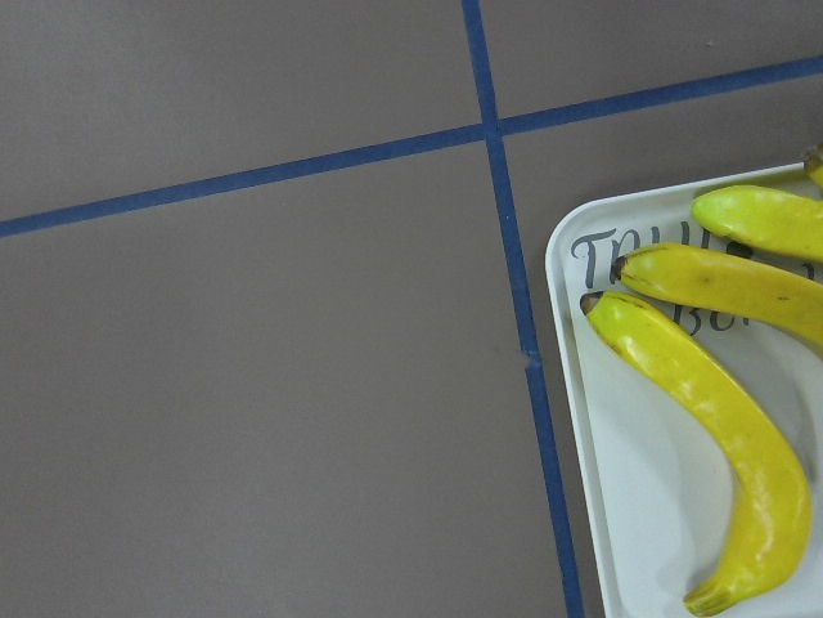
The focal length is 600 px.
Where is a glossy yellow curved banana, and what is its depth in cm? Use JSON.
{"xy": [675, 273], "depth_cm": 30.8}
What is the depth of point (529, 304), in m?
0.350
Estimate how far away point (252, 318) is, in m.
0.367
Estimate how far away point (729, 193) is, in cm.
31.3
